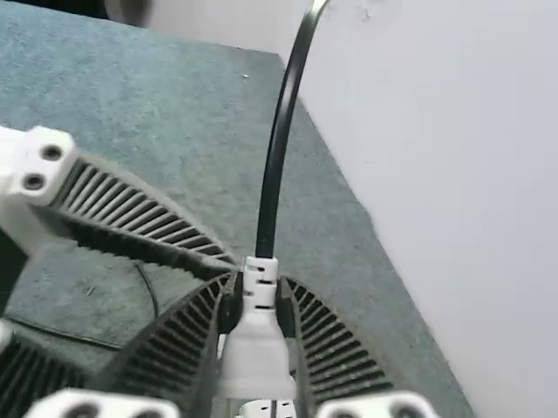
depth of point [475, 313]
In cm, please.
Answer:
50.0 centimetres.
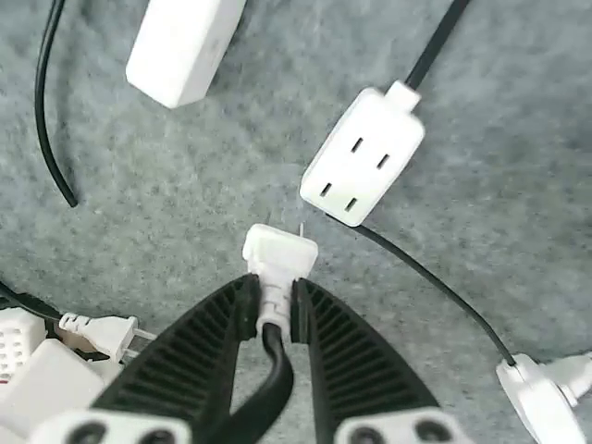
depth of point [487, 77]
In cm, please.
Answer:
17.2 centimetres.
